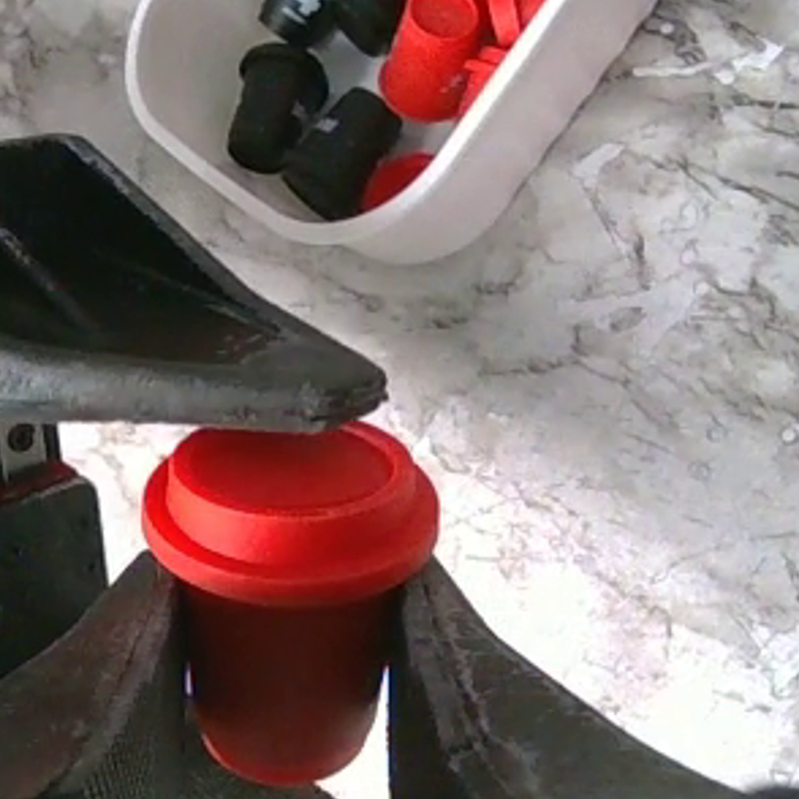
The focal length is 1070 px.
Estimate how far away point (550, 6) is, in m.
0.307
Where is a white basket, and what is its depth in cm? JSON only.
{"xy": [194, 33], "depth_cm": 41.7}
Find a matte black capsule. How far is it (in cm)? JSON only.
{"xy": [283, 88], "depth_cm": 40.1}
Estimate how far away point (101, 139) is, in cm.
50.1
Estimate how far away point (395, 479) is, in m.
0.124
